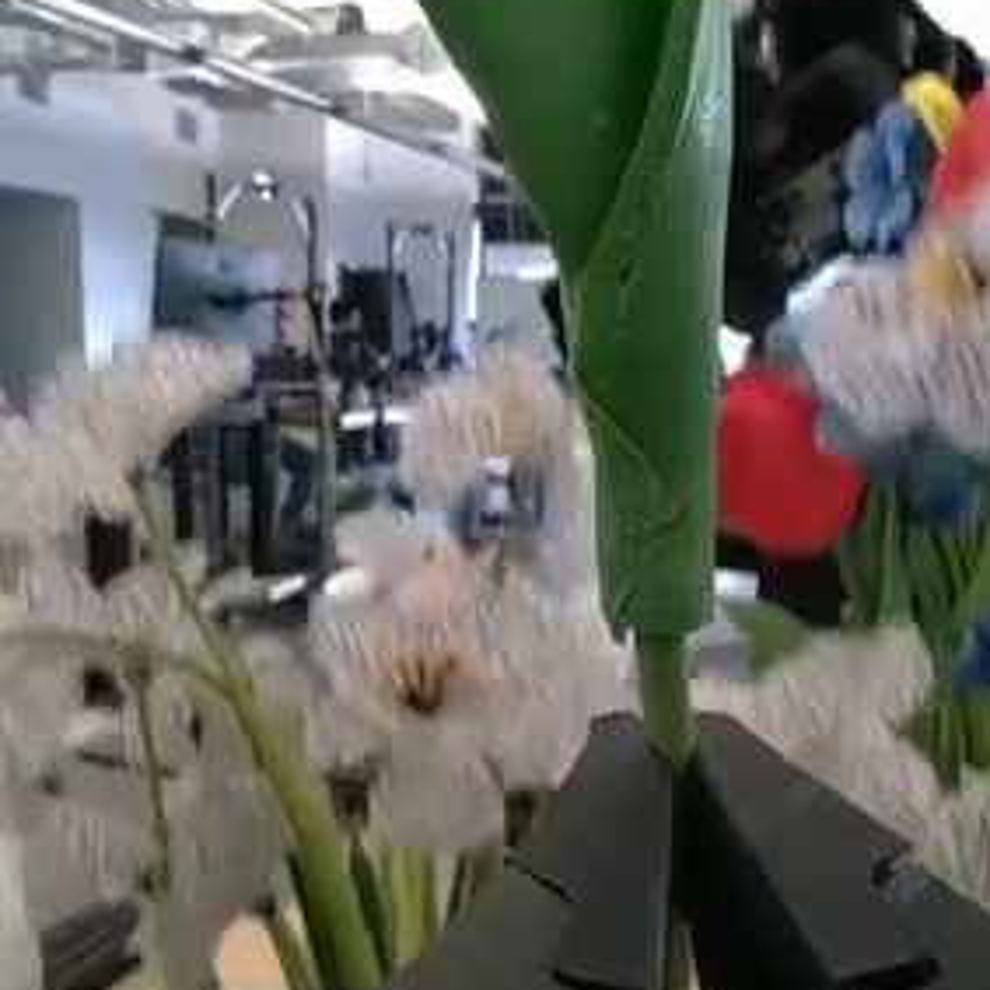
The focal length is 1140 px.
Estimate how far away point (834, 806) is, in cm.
8.4
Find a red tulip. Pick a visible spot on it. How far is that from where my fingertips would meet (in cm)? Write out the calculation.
Where the fingertips would meet: at (674, 790), depth ≈ 11.0 cm
Red tulip: at (788, 488), depth ≈ 27.0 cm
Forward = object depth - fingertip depth = 27.0 - 11.0 = 16.0 cm
Right of the fingertips ≈ 4.2 cm
Down from the fingertips ≈ -4.4 cm
Straight-line distance = √(forward² + right² + down²) = √(16.0² + 4.2² + (-4.4)²) = 17.1 cm
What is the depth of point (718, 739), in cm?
9.8
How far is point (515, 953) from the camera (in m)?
0.063
